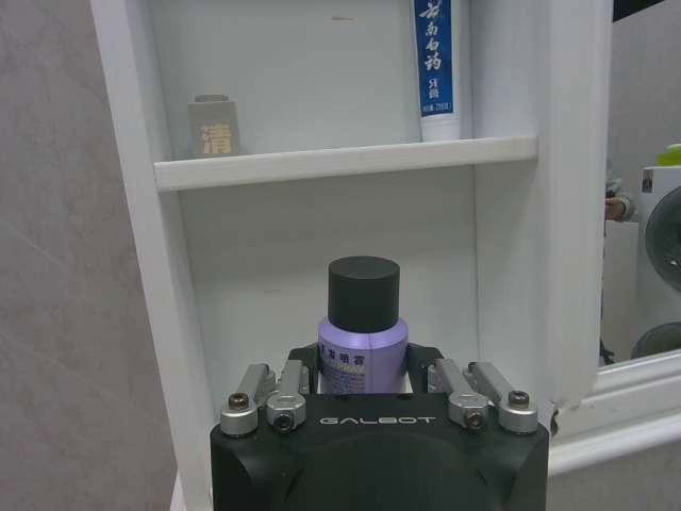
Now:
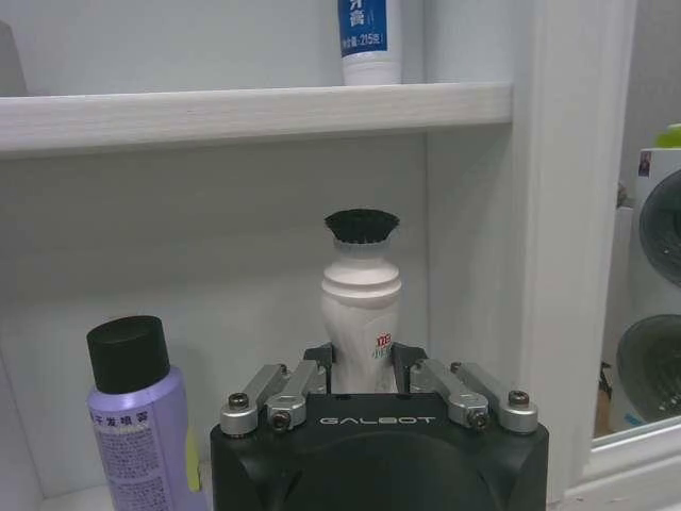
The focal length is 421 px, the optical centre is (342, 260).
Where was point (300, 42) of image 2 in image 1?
[393, 107]
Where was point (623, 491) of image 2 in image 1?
[622, 403]
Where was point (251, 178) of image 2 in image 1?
[358, 197]
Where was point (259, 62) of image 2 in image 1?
[366, 121]
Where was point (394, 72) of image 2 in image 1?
[457, 127]
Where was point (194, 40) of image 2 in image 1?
[327, 109]
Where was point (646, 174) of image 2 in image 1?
[649, 190]
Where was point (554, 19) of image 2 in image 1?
[561, 102]
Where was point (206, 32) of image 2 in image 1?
[335, 104]
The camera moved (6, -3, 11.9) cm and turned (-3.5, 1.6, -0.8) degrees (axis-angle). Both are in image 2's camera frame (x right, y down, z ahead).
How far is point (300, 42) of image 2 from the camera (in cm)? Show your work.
Match in image 1: (393, 107)
Lens distortion: small
Corrected for the turn = (393, 107) rotated by (3.5, -1.6, 0.8) degrees = (385, 78)
Shift in x = 385 - 300 = 85 px
Pixels from centre = 385 - 342 = 43 px
Depth = (focal length * move right - pixels from centre * move ahead) / shift = (421 * 6 - 43 * 11.9) / 85 = (2526 - 511.7) / 85 = 2014.3 / 85 = 23.7 cm
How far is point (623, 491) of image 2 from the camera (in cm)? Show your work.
Match in image 1: (622, 403)
Lens distortion: small
Corrected for the turn = (622, 403) rotated by (3.5, -1.6, 0.8) degrees = (599, 376)
Shift in y = 376 - 491 = -115 px
Pixels from centre = 376 - 260 = 116 px
Depth = (focal length * move down - pixels from centre * move ahead) / shift = (421 * (-3) - 116 * 11.9) / (-115) = (-1263 - 1380.4) / (-115) = -2643.4 / (-115) = 23.0 cm
